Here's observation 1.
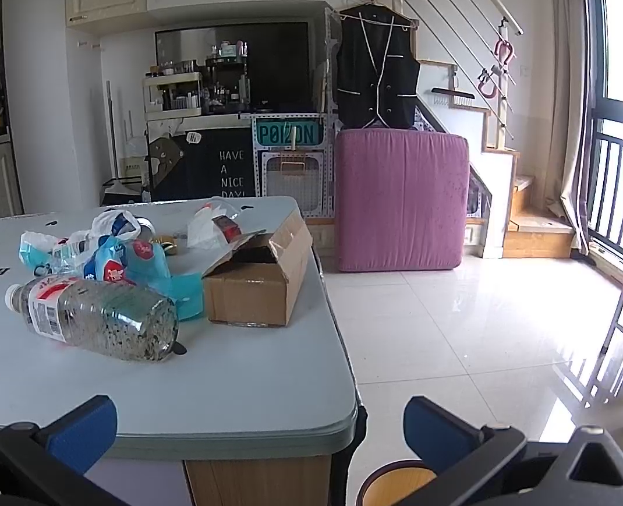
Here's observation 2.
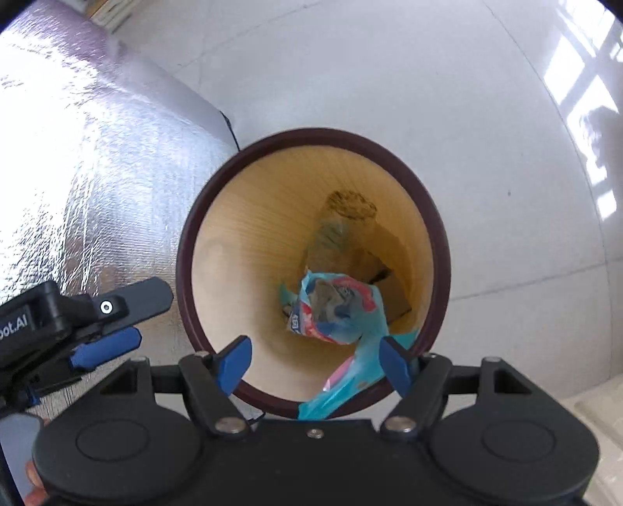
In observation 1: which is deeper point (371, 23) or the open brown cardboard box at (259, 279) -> point (371, 23)
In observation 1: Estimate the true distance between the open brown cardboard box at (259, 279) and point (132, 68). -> 8.6 ft
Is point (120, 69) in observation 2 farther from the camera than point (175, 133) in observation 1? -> no
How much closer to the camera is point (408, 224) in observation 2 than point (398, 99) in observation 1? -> 6.2 ft
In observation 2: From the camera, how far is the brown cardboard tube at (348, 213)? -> 1.1 ft
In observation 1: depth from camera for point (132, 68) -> 7.9 ft
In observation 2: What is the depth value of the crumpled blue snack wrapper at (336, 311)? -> 0.9 ft
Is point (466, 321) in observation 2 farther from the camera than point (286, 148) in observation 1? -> no
